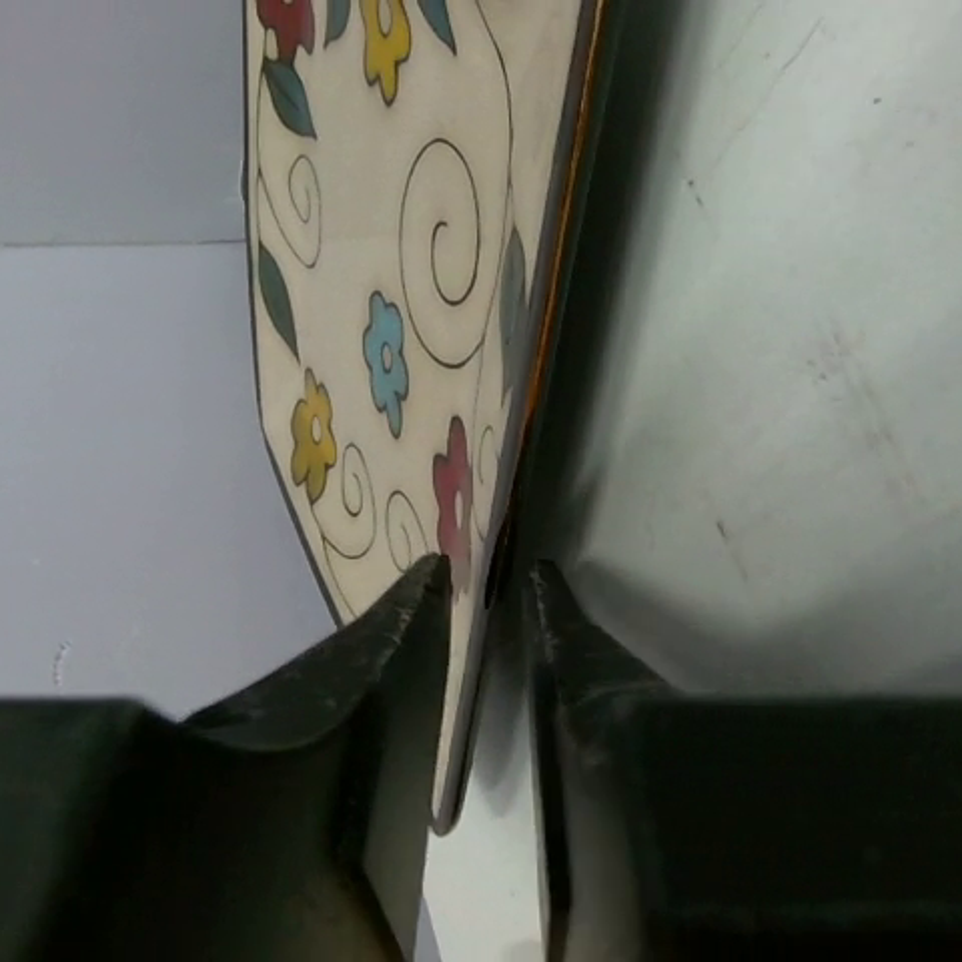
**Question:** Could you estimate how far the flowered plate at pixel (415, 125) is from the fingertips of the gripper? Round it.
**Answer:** Approx. 4 in.

